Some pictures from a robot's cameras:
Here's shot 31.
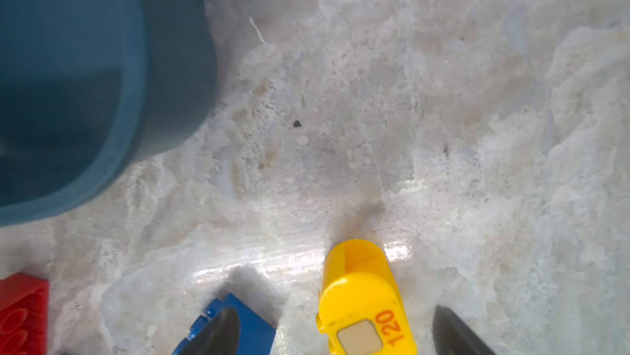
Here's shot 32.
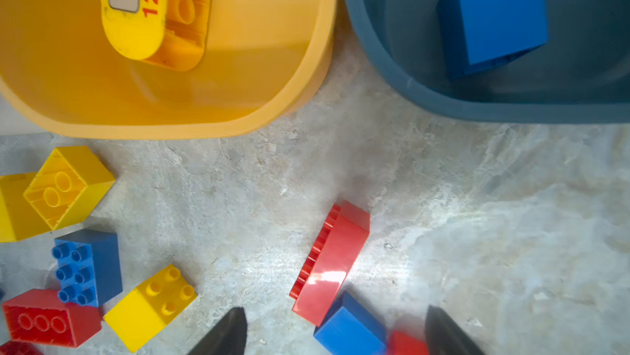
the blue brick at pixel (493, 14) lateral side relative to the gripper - Right
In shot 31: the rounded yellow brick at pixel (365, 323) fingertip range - 37 millimetres
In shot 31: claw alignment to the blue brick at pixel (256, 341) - Left: 45 millimetres, down: 57 millimetres
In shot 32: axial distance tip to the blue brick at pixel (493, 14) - 61 millimetres
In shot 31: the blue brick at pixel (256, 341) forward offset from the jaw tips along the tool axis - 29 millimetres
